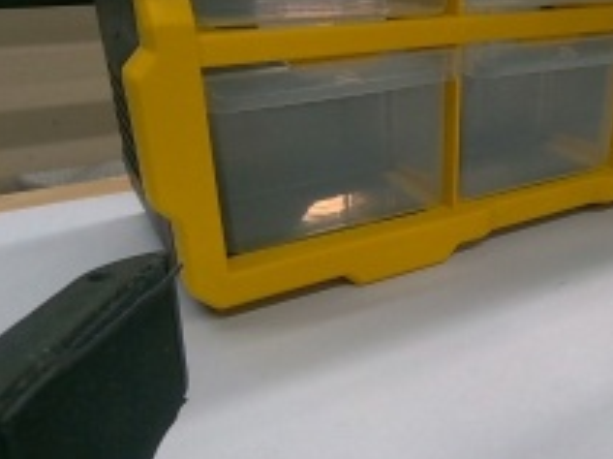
closer to camera: the point at (x=30, y=120) or the point at (x=236, y=140)? Tell me briefly. Answer: Should be the point at (x=236, y=140).
Between the organizer seen at (x=158, y=74) and the point at (x=117, y=47), which is at greater depth? Tell me briefly. Answer: Farther: the point at (x=117, y=47)
how far away is the point at (x=169, y=347) from the camera in this shot
I need it in centimeters. Tell me briefly. Answer: The depth is 9.4 cm.
For this image, determine the depth of the point at (x=437, y=68). I need it in centimeters. Tell me briefly. Answer: 27.8 cm or so.
the depth at the point at (x=236, y=59) (centimeters)? Tell me briefly. Answer: It's about 24.5 cm away.
Work out how far the point at (x=219, y=358) is from the camera's viewpoint. I need it in centimeters. Tell me briefly. Answer: It's roughly 26.3 cm from the lens.
In three-dimensional space, how far apart are the point at (x=117, y=47) and the point at (x=236, y=140) (centimeters)? Tell me briefly. Answer: About 8.9 cm apart.
